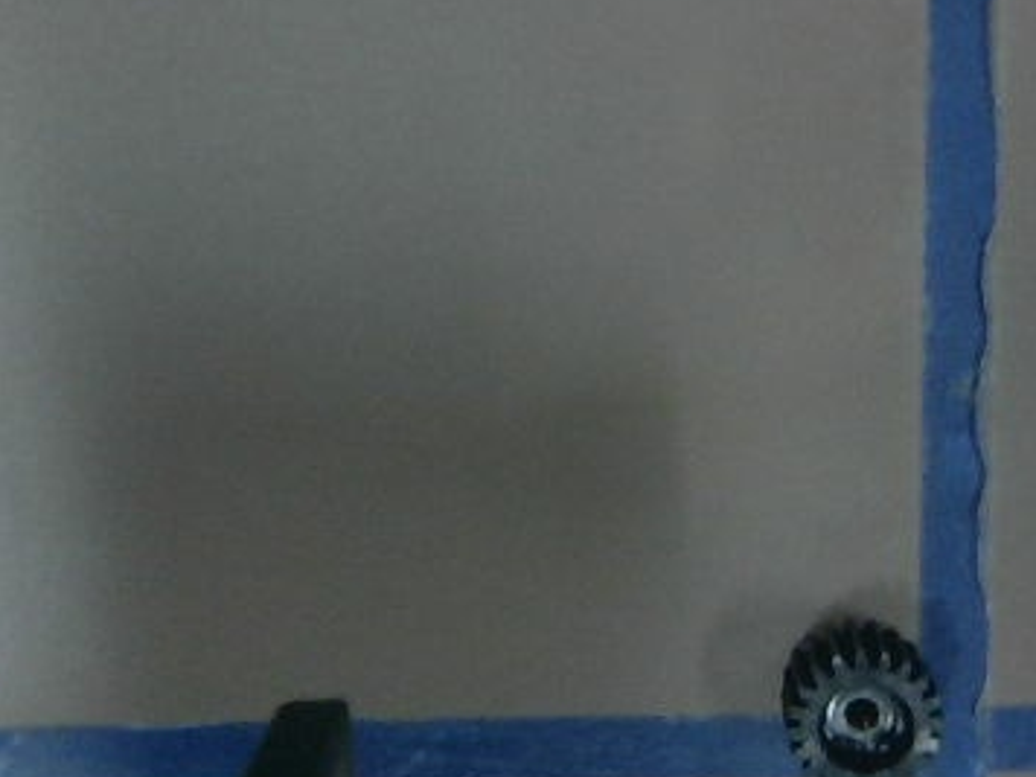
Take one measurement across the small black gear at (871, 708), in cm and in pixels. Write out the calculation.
Real span ~ 2.3 cm
Opposite edges: (784, 708), (941, 708)
Apparent span = 941 - 784 = 157 px
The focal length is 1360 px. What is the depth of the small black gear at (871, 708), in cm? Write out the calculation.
Depth = focal length * real span / apparent span = 1360 * 2.3 / 157 = 19.9 cm
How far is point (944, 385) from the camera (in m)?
0.190
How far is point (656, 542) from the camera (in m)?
0.194
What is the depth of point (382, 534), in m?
0.194
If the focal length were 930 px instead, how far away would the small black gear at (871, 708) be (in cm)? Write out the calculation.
Depth = focal length * real span / apparent span = 930 * 2.3 / 157 = 13.6 cm
